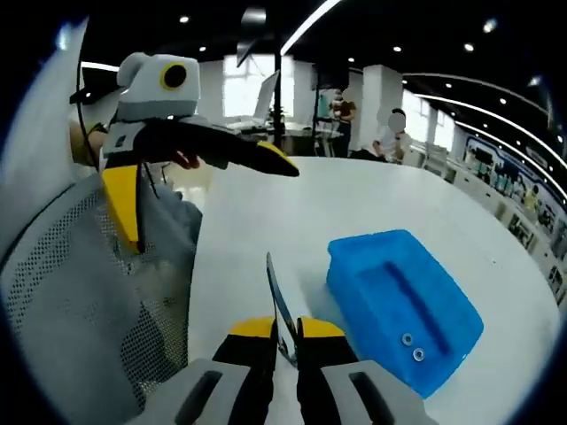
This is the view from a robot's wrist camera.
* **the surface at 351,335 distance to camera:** 15.0 cm
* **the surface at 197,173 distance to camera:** 271.3 cm
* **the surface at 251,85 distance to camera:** 316.7 cm
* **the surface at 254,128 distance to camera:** 63.5 cm
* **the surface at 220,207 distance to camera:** 33.5 cm
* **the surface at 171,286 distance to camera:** 17.6 cm
